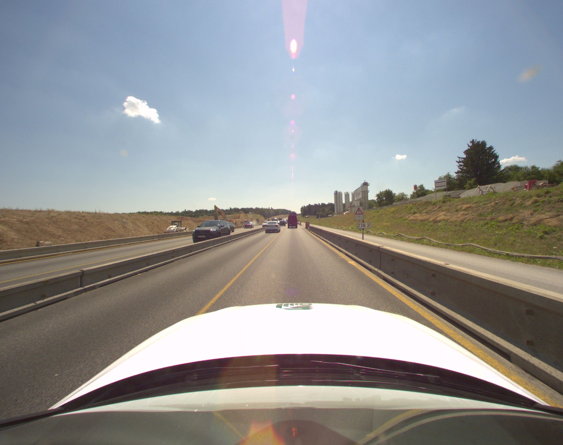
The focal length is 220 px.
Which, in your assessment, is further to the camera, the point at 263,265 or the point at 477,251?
the point at 477,251

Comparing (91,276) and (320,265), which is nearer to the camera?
(91,276)

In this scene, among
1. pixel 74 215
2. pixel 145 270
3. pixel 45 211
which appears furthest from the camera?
pixel 74 215

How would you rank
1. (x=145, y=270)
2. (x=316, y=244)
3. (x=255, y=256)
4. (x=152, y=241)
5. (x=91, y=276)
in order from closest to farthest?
(x=91, y=276)
(x=145, y=270)
(x=255, y=256)
(x=316, y=244)
(x=152, y=241)

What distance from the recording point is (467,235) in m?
14.2

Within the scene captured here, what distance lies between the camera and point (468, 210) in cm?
1851

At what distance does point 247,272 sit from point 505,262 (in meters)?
8.71

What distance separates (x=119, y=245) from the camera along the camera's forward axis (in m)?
15.6

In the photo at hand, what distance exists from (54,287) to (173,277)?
2.28m

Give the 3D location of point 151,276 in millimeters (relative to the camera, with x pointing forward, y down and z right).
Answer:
(6445, 1506, -3627)

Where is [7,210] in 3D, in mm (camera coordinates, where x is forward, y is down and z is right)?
(35516, -1765, -41379)

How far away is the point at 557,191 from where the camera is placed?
43.1 feet

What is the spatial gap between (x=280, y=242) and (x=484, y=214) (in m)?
15.7

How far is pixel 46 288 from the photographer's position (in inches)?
175

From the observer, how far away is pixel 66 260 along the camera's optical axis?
10.0 metres

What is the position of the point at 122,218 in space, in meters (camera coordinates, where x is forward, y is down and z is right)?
(56.16, -0.95, -38.83)

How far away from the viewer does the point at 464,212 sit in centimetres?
1825

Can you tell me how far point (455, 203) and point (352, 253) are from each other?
20.0m

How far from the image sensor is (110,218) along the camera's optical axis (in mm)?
52703

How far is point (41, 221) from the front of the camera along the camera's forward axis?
3725 centimetres

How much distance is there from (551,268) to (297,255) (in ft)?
27.2

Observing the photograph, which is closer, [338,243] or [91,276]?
[91,276]

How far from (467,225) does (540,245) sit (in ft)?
20.6
